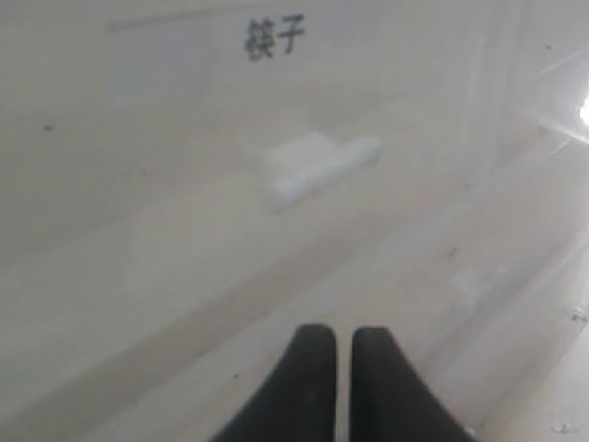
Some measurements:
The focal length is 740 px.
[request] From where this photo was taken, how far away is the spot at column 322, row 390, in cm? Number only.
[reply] 9.3
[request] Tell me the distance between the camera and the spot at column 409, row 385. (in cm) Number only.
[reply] 9.5
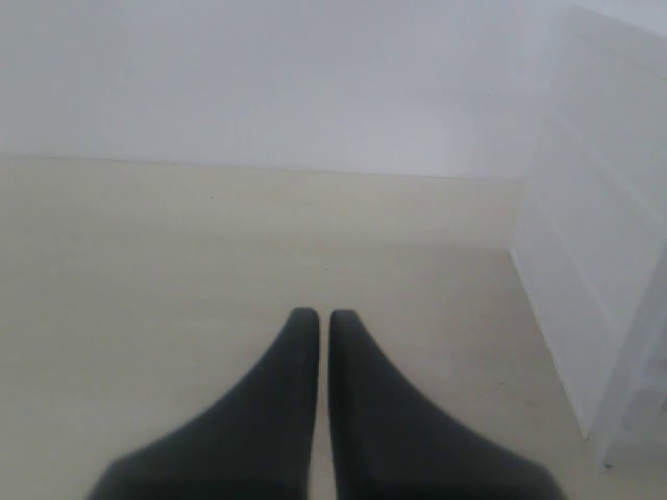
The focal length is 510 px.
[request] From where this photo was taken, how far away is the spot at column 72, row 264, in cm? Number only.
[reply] 41.7
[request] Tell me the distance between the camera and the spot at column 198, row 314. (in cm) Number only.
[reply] 36.8
